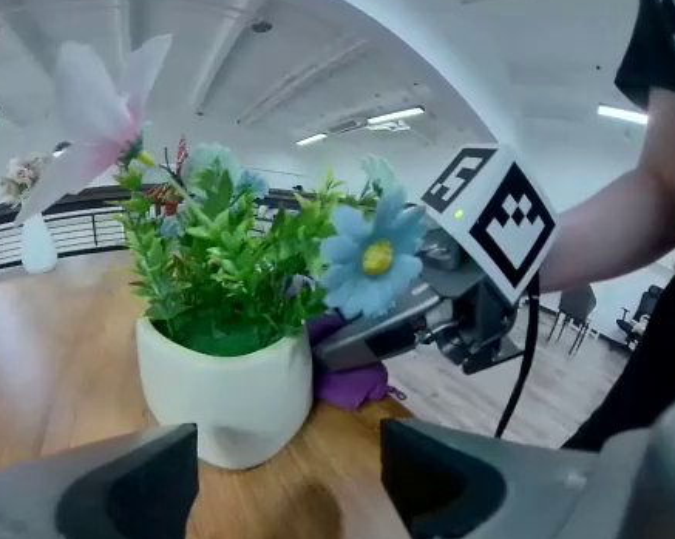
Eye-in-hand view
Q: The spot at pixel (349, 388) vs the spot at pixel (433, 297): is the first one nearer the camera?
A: no
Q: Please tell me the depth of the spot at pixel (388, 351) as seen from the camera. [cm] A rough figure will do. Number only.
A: 15
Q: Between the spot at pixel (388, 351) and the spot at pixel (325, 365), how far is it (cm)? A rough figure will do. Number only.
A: 5
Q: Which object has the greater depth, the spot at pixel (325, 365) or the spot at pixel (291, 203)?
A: spot at pixel (291, 203)
